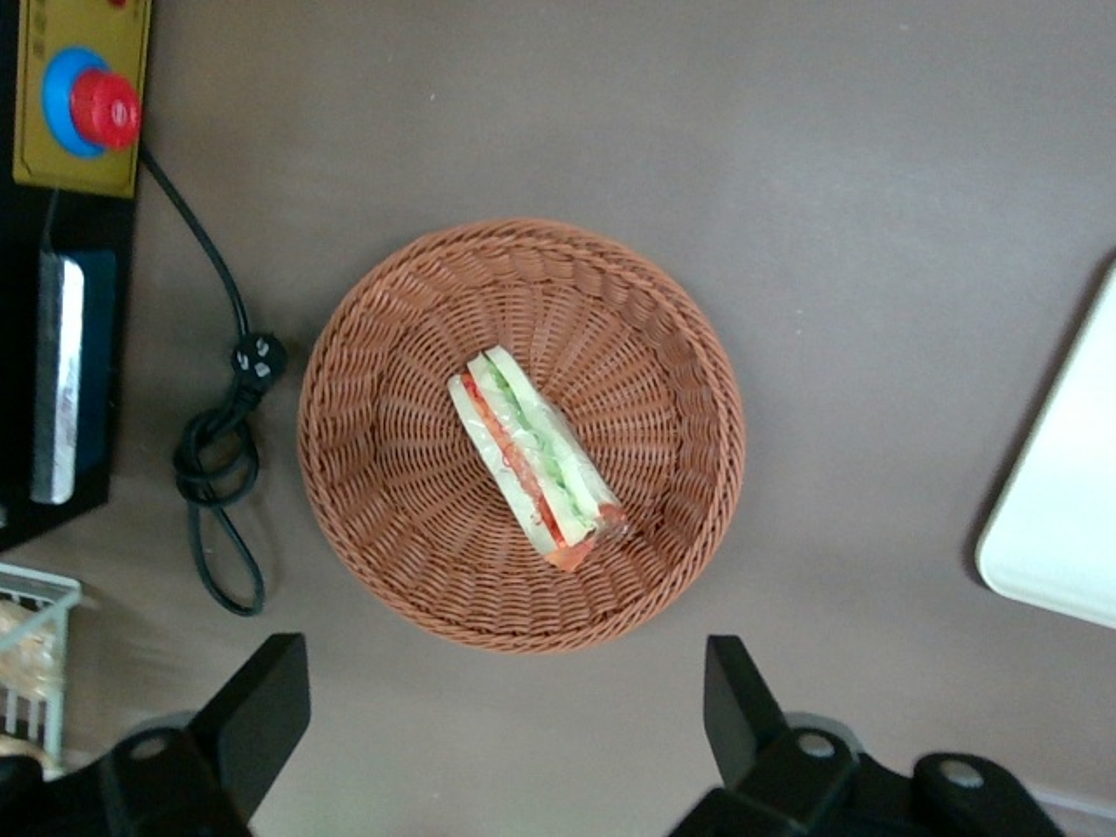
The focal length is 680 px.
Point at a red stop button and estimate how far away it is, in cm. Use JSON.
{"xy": [96, 107], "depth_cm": 38.3}
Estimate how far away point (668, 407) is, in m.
0.472
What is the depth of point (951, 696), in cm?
52.8
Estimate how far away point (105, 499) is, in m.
0.511
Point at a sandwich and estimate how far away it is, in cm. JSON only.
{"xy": [530, 459], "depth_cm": 40.3}
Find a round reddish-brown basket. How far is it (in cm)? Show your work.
Location: (349, 508)
Opposite edges: (299, 435), (745, 435)
Span in pixels = 745 - 299 = 446 px
True span ≈ 29.2 cm
Depth = focal length × true span / span in pixels = 680 × 29.2 / 446 = 44.5 cm
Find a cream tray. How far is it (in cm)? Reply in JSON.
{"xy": [1064, 522], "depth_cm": 48.6}
